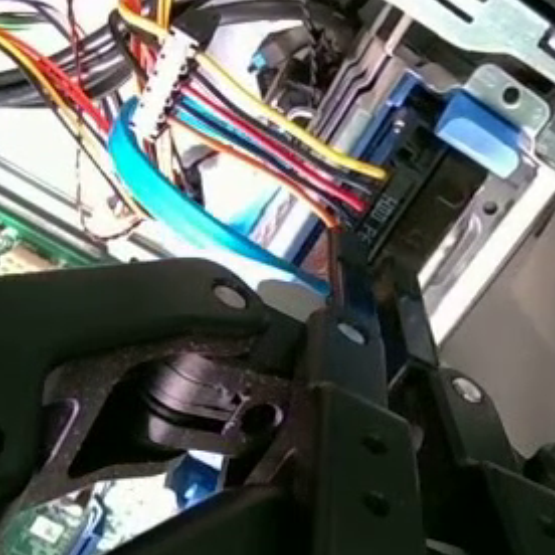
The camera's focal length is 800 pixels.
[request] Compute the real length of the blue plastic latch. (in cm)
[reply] 1.7
